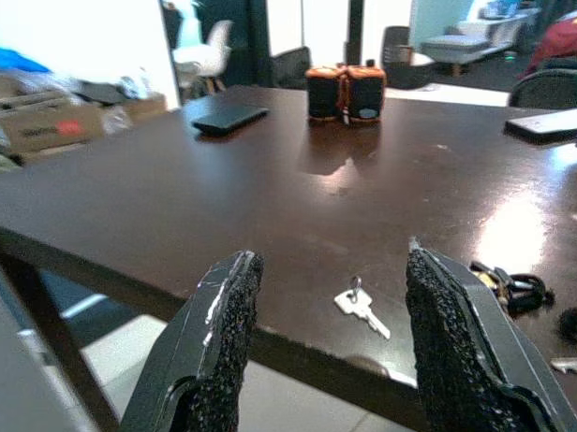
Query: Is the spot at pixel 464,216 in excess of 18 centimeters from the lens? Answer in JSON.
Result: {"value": true}
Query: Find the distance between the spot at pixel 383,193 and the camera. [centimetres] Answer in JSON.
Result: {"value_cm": 43.6}
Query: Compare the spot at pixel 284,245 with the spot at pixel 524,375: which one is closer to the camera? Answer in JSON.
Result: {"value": "spot at pixel 524,375"}
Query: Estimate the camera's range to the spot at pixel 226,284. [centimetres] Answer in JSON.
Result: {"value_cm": 9.1}
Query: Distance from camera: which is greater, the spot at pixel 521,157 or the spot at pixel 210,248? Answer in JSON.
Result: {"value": "spot at pixel 521,157"}
